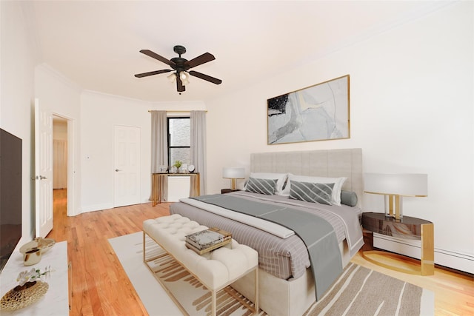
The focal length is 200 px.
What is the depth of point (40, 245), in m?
1.484
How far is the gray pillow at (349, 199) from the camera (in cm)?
259.5
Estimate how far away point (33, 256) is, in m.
1.348
